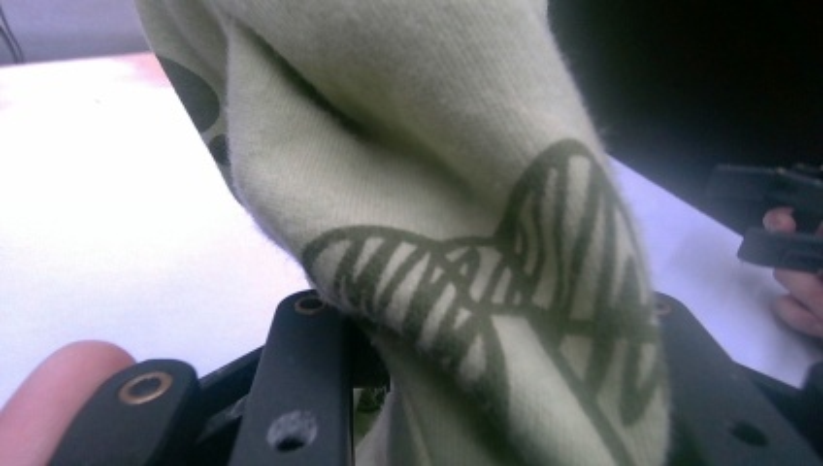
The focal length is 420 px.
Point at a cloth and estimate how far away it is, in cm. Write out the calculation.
Location: (437, 195)
Endpoints: (305, 269), (604, 154)
Size in pixels = sqrt((604 - 305)**2 + (269 - 154)**2) = 320 px
Real size ~ 4.6 cm
Depth = focal length * real size / size in pixels = 420 * 4.6 / 320 = 6.0 cm
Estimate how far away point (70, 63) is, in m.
0.36
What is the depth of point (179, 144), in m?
0.29
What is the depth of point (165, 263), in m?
0.23
